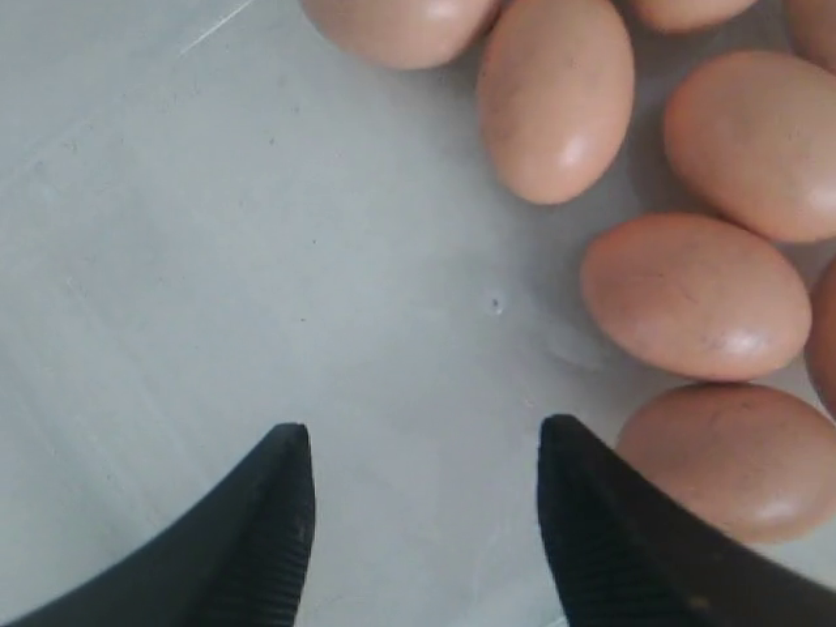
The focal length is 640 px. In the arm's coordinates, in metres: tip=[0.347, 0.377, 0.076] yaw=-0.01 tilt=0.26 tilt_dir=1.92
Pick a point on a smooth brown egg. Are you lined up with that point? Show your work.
Smooth brown egg: at (741, 453)
Spot straight below the gripper: (441, 356)
Offset right in the picture ≈ 0.076 m
Offset up in the picture ≈ -0.010 m
Picture right, in the arm's axes = (cos(yaw), sin(yaw)) = (cos(-0.01), sin(-0.01)) = (1.000, -0.010)
Picture up, in the arm's axes = (-sin(yaw), cos(yaw)) = (0.010, 1.000)
Move = offset right × picture right + offset up × picture up = 0.076 × (1.000, -0.010) + (-0.010) × (0.010, 1.000) = (0.076, -0.011) m
New position = tip + move = (0.347, 0.377) + (0.076, -0.011) = (0.423, 0.366) m
Distance to move = √(0.076² + (-0.011)²) = 0.077 m
Lined up (within 0.02 m)? 0.077 ≥ 0.02, so no
